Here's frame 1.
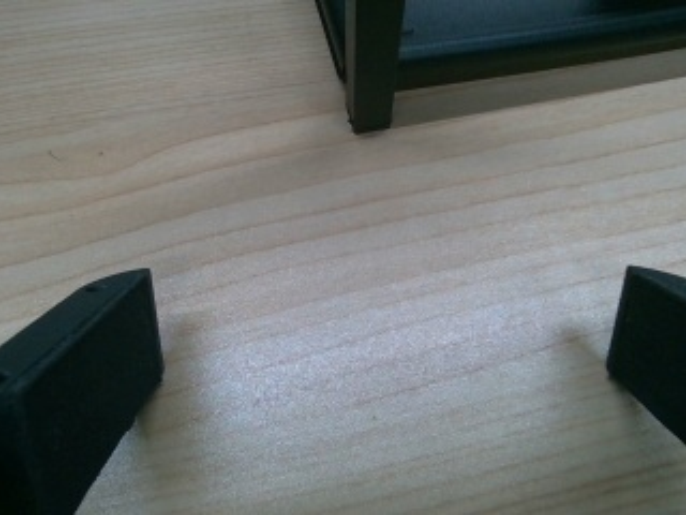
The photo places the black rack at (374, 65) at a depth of 0.08 m.
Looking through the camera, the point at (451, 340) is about 0.08 m away.
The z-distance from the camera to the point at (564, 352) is 0.08 m.
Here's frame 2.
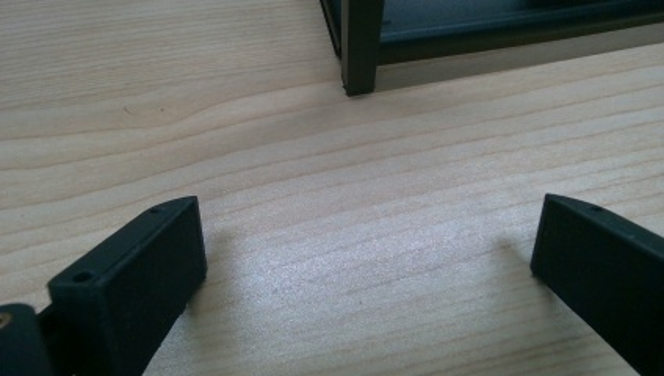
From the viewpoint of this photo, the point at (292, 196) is 0.08 m away.
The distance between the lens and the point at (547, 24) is 0.10 m.
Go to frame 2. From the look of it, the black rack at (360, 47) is 0.08 m from the camera.
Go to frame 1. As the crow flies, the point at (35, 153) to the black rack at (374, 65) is 0.07 m.
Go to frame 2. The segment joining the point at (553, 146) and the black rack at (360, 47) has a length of 0.06 m.
